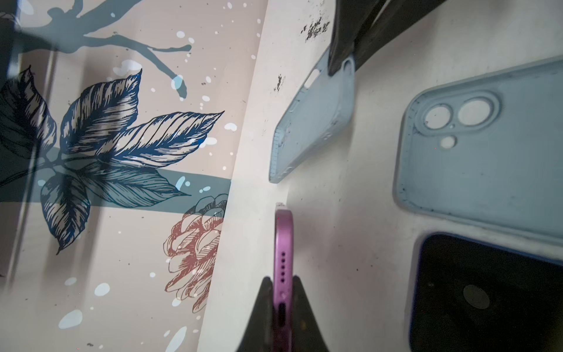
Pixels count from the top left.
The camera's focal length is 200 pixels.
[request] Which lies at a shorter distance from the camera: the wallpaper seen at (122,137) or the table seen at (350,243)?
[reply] table
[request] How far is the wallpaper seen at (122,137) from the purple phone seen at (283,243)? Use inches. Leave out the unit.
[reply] 16.8
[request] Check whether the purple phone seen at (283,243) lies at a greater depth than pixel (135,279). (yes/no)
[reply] No
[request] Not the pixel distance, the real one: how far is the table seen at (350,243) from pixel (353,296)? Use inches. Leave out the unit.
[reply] 1.5
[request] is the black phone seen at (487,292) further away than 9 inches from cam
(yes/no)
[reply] No
